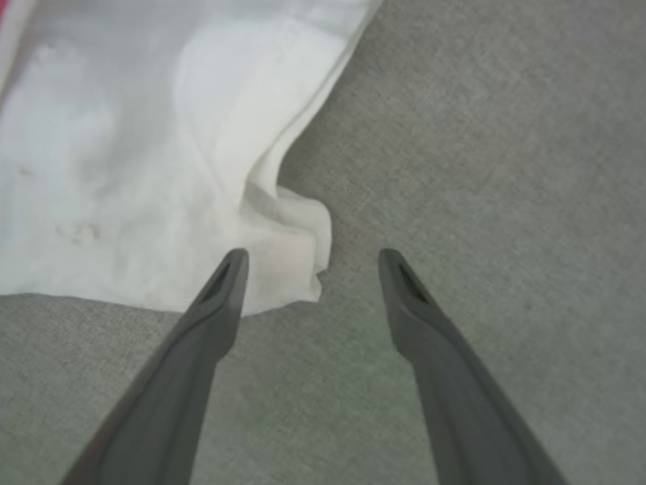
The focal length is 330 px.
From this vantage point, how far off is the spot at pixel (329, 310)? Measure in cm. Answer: 12.3
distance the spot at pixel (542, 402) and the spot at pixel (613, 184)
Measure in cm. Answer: 9.3
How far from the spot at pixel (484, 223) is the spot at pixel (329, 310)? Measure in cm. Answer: 6.6
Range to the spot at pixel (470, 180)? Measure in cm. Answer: 12.1
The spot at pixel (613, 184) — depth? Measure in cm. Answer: 13.0
